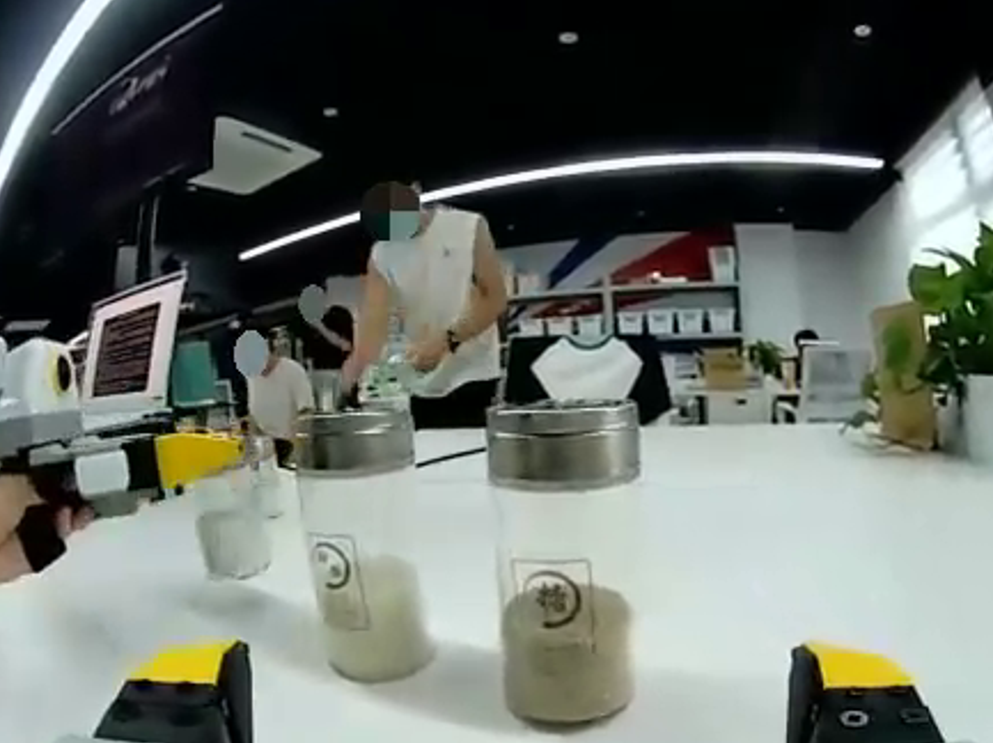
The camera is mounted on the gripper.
What's the actual width across the jar at 563,457?
1. 28 millimeters
2. 47 millimeters
3. 17 millimeters
2.
what is distance of the jar at 563,457 to the camera
1. 91 millimeters
2. 144 millimeters
2.
